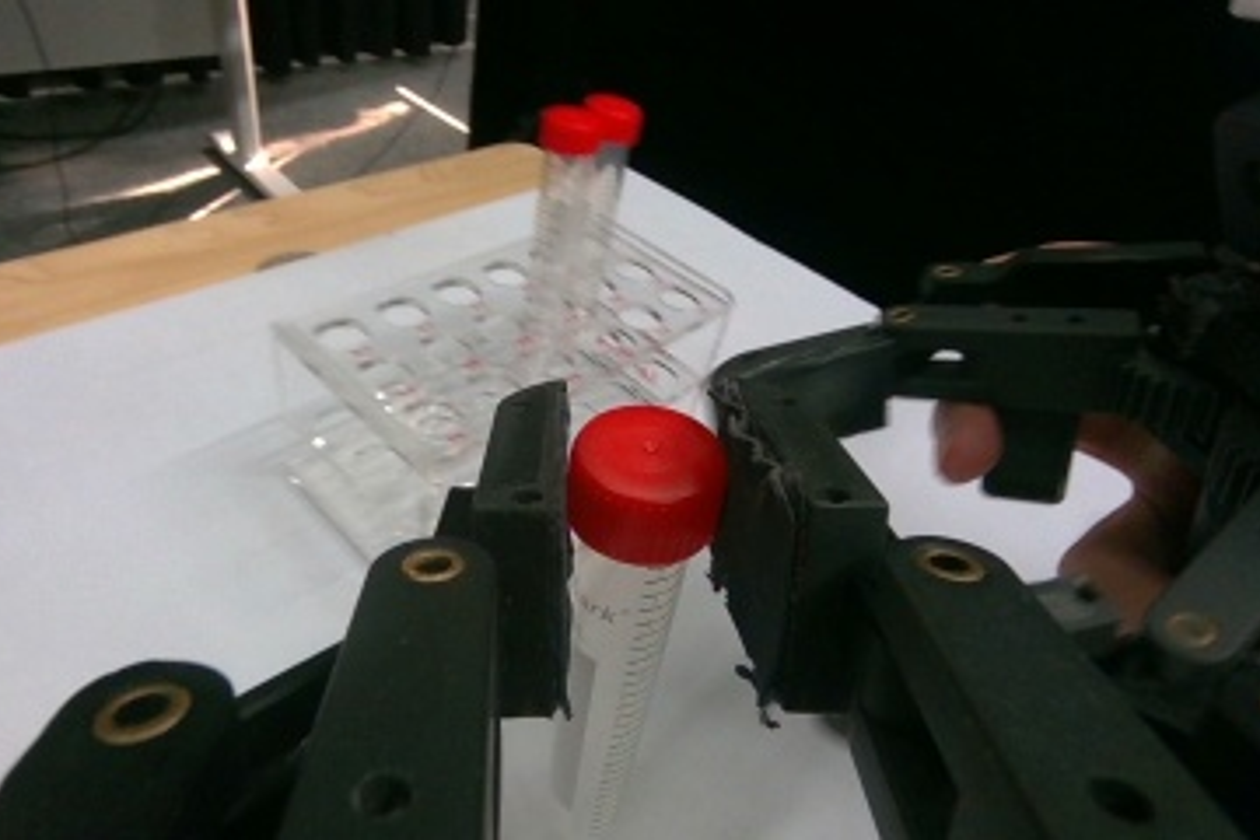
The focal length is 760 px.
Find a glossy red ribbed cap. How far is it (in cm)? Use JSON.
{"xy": [649, 467], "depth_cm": 8.9}
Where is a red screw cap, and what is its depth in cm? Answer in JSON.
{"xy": [621, 113], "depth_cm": 28.2}
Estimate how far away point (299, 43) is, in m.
2.096
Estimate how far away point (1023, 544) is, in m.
0.327
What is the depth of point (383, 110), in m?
2.040
